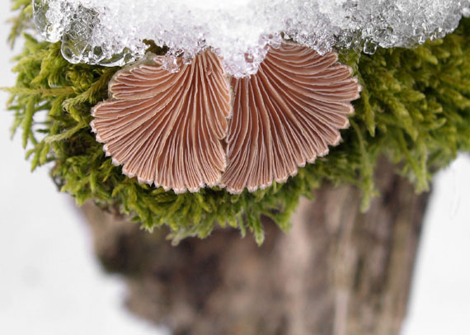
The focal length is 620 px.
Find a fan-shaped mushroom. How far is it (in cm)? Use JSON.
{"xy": [200, 123], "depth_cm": 7.5}
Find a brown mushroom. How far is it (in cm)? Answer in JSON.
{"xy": [286, 116], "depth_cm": 7.6}
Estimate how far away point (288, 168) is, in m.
0.08
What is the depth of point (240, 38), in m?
0.07
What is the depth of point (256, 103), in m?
0.07
